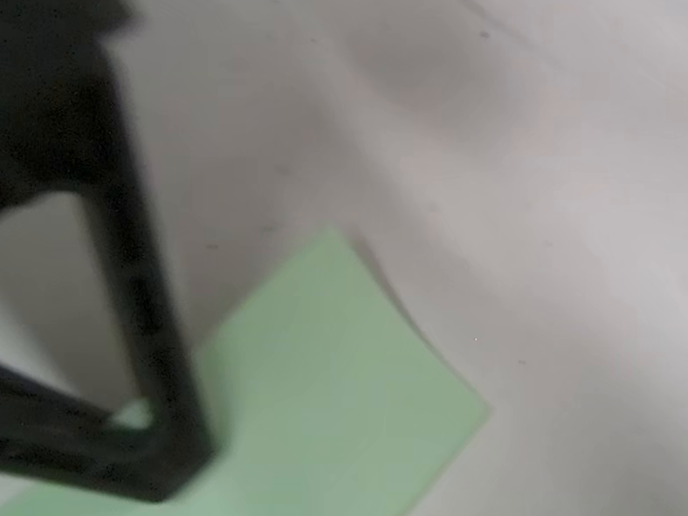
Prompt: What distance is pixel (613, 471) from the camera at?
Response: 12.5 cm

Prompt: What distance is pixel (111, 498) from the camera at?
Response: 12.8 cm

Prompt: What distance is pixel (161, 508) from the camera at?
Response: 12.7 cm

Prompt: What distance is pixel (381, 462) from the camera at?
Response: 13.0 cm

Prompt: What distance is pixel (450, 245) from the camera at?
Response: 16.1 cm

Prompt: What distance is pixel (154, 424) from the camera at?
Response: 11.9 cm

